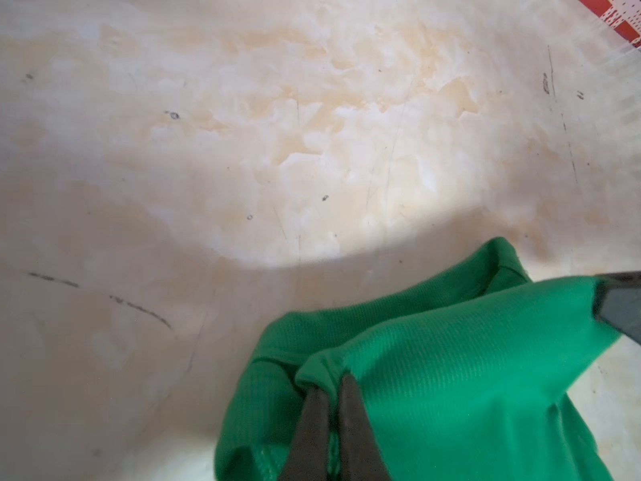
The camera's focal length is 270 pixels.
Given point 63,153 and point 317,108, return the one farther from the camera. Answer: Point 317,108.
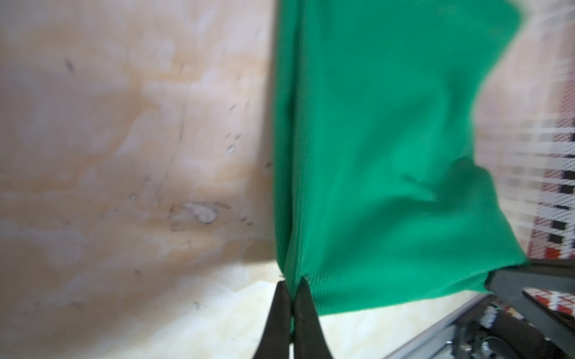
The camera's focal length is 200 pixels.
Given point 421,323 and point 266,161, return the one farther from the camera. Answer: Point 421,323.
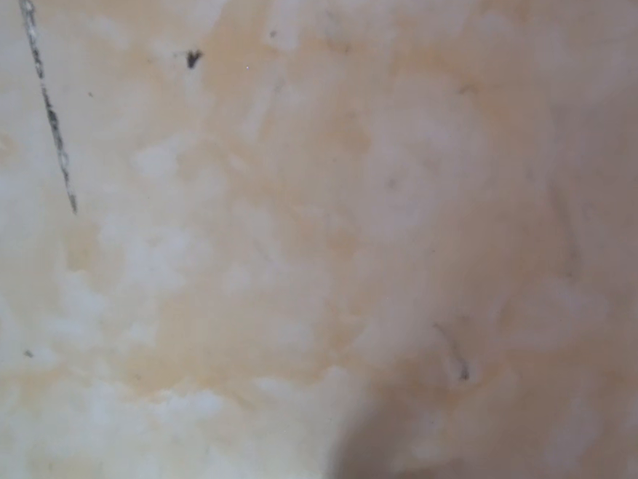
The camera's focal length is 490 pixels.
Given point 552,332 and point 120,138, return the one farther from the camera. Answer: Point 120,138.
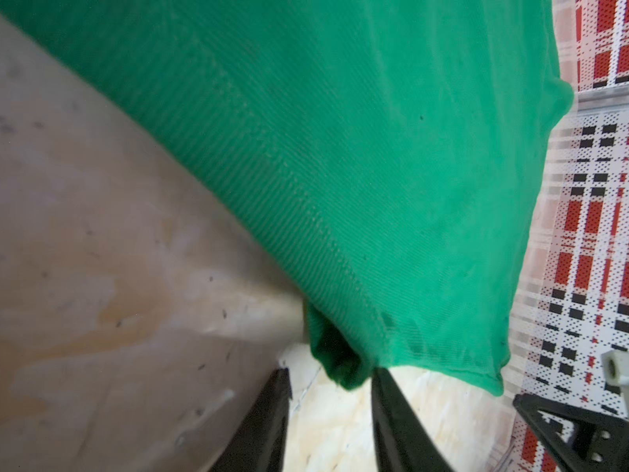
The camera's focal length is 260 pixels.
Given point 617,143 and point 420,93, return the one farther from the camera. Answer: Point 617,143.
